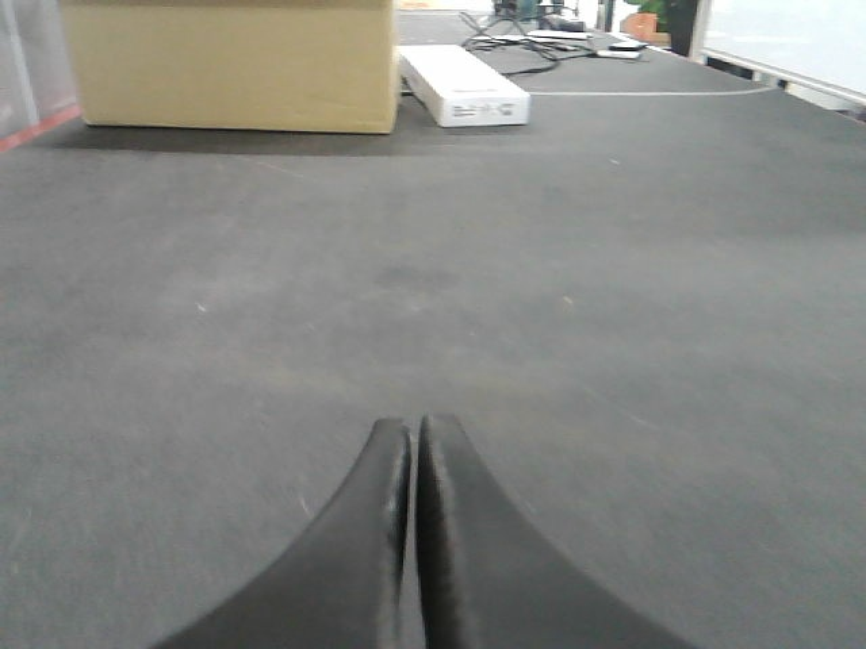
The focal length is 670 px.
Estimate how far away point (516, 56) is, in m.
1.741
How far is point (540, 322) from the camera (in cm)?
49.1
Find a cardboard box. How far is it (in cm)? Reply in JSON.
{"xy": [206, 64], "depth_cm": 95.4}
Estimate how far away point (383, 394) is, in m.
0.410
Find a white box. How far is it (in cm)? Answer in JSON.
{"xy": [464, 93], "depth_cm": 105.2}
